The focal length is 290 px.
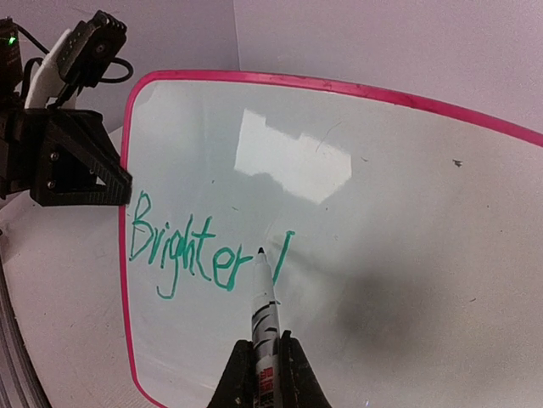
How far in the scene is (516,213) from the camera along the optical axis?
0.100 metres

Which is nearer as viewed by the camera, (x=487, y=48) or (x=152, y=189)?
(x=152, y=189)

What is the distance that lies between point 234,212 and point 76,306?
31.3 centimetres

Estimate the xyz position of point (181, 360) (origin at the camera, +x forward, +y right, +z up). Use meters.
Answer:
(0.190, -0.062, -0.115)

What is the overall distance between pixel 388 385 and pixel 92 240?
42.1cm

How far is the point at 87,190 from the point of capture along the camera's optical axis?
0.567 feet

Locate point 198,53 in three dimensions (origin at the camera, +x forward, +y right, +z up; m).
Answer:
(0.709, -0.179, 0.409)

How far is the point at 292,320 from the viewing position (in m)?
0.150

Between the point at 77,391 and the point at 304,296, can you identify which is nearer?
the point at 304,296

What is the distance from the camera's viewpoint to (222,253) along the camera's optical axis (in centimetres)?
15.7

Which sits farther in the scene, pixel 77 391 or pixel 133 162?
pixel 77 391

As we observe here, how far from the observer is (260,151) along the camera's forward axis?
13.8 cm

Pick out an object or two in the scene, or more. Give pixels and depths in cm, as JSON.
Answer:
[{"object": "marker", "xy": [265, 310], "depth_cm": 10.3}, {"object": "board", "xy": [382, 212], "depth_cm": 12.3}, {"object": "writing", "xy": [182, 251], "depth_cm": 16.7}]

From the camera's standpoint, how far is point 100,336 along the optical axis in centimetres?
28.9

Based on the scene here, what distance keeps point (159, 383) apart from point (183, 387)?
1.10 inches

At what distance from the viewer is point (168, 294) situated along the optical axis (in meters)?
0.179

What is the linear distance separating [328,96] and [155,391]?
0.264 m

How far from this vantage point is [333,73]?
0.621 m
